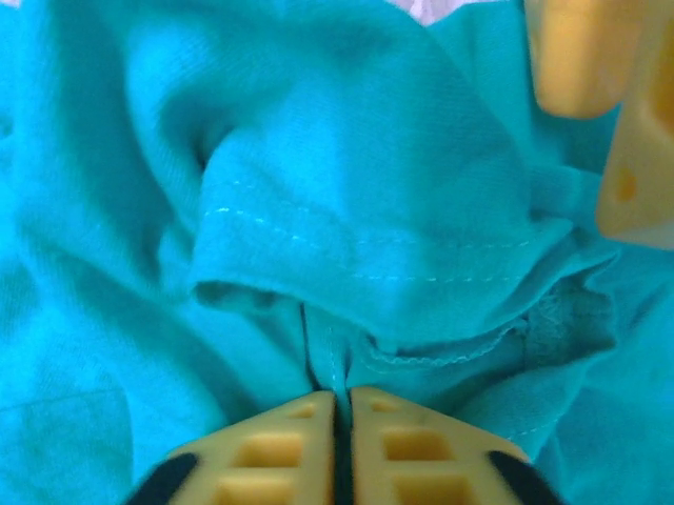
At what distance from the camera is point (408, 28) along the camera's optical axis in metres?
0.080

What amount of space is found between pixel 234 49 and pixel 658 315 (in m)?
0.119

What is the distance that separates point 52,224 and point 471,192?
0.272ft

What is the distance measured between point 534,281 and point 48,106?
0.339 feet

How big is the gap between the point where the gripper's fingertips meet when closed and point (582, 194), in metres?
0.074

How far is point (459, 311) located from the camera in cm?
8.3

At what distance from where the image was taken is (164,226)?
0.089 meters

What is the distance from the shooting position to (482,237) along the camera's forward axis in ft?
0.277

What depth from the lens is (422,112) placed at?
8.0 cm

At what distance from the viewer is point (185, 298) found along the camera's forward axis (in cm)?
8.7

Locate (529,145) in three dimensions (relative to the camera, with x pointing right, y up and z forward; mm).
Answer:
(47, 27, 101)

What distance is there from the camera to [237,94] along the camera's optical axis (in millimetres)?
81

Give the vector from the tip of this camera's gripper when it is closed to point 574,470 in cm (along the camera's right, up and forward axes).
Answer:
(6.0, -2.1, 1.1)

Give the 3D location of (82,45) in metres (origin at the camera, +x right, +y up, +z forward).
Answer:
(-0.049, 0.040, 0.078)

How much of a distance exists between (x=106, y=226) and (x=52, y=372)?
35 mm

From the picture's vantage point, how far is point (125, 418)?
90 mm

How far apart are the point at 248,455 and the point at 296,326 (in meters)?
0.028

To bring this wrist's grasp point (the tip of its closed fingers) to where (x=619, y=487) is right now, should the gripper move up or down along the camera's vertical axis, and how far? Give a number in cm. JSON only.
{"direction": "down", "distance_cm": 2.6}

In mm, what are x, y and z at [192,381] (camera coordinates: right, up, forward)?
(-31, -27, 86)

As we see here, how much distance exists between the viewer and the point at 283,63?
8.1 cm

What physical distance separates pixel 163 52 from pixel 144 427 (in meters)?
0.077

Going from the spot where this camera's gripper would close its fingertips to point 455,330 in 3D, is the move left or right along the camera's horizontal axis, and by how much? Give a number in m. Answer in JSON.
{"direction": "right", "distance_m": 0.023}
